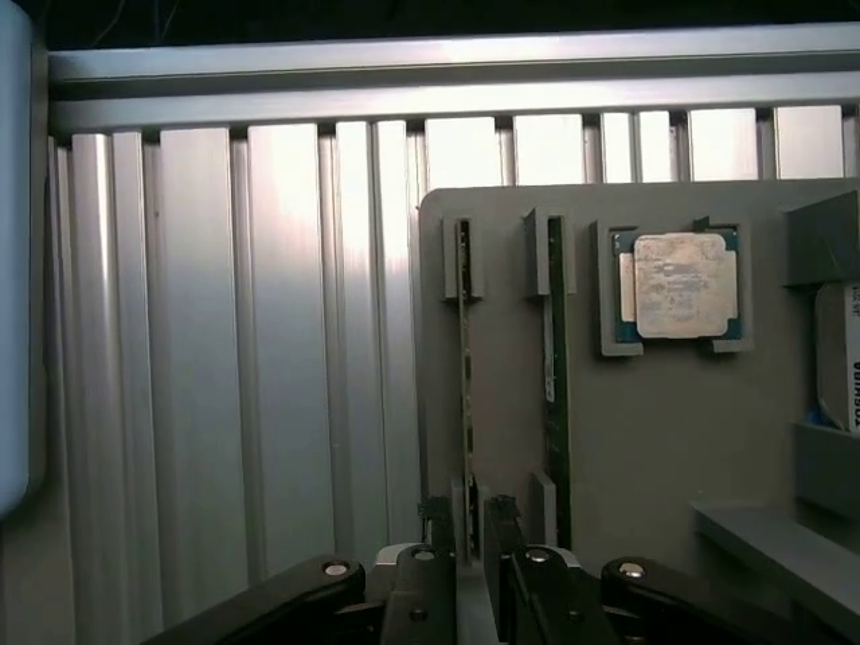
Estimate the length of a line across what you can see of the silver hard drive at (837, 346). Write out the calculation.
Actual size ≈ 5.8 cm
Edges: (837, 284), (837, 426)
Size in pixels = 426 - 284 = 142 px
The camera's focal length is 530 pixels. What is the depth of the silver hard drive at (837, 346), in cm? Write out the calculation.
Distance from the camera = focal length * actual size / size in pixels = 530 * 5.8 / 142 = 21.6 cm
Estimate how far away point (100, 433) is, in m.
0.24
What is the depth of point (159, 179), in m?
0.24
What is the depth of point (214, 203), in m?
0.24
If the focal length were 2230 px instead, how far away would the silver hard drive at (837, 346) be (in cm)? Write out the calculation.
Distance from the camera = focal length * actual size / size in pixels = 2230 * 5.8 / 142 = 91.1 cm
